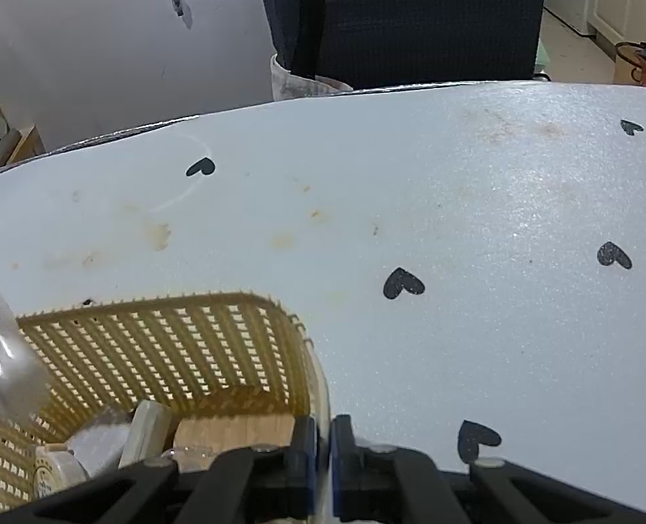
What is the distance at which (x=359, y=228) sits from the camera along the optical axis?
36.3cm

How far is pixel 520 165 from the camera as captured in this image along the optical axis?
0.390m

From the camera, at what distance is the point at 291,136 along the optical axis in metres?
0.454

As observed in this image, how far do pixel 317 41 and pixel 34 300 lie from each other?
46.1cm

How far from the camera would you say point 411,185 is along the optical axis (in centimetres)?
38.7

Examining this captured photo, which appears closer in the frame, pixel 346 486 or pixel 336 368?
pixel 346 486

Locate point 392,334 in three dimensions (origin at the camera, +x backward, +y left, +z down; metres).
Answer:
(-0.299, -0.043, 0.044)

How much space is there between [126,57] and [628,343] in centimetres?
113.1

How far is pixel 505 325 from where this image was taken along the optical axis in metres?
0.291

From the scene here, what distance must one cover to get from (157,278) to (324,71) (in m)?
0.403

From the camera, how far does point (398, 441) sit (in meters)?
0.251

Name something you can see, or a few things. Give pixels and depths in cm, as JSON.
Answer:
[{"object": "table", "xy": [514, 276], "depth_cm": 31.5}, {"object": "dark blue chair", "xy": [408, 22], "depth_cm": 57.8}, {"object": "wooden block", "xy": [236, 431], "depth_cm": 23.3}, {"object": "round white lid", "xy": [57, 472], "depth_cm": 21.7}]

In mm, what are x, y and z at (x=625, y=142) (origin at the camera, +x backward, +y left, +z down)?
(-399, -287, -121)

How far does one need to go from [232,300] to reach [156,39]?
3.350 ft

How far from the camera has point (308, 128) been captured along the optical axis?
18.08 inches

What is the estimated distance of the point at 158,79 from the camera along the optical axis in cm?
107.1

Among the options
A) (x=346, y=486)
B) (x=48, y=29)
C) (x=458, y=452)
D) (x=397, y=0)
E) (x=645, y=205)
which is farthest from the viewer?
(x=48, y=29)
